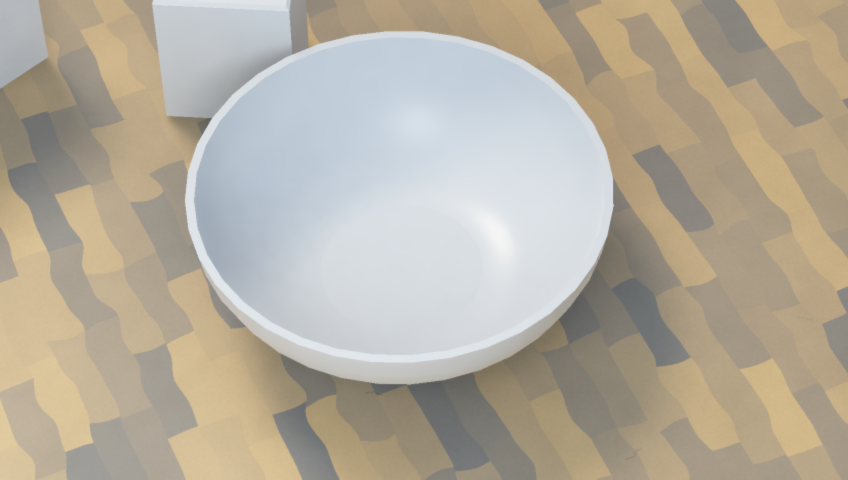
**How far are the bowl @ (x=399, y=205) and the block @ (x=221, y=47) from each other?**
3.3 inches

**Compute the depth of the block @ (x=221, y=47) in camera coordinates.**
39.7 inches

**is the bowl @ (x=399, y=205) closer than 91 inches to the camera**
yes

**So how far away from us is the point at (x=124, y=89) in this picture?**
41.4 inches

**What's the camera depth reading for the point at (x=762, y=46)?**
41.7 inches

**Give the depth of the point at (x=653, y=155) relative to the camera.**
40.5 inches

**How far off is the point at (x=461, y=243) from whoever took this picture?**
39.3 inches

